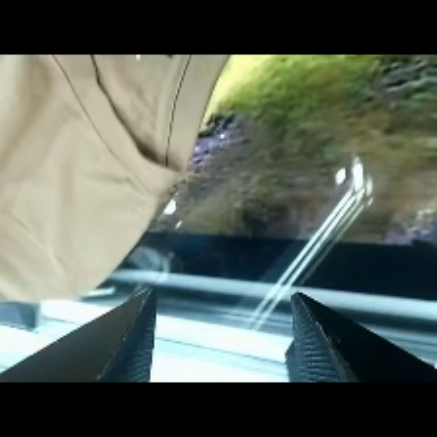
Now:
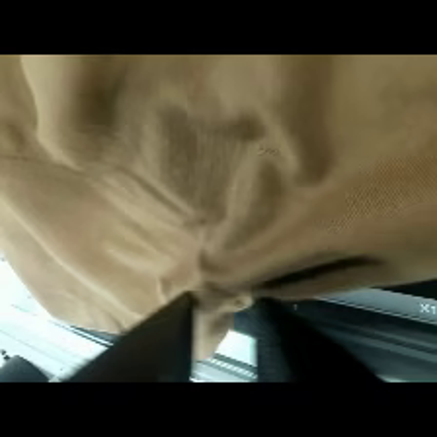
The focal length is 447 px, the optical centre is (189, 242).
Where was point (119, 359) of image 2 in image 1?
on the gripper
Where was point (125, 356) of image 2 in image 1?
on the gripper
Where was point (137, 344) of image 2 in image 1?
on the gripper
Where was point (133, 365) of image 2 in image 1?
on the gripper
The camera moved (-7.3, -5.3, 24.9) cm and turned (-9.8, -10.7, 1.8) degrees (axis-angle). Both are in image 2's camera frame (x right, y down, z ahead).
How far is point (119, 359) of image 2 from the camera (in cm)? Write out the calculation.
Same point in image 1: it moves with the camera, so can't triangulate
Depth ~ 11.2 cm
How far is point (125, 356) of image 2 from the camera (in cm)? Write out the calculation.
Same point in image 1: it moves with the camera, so can't triangulate
Depth ~ 11.4 cm
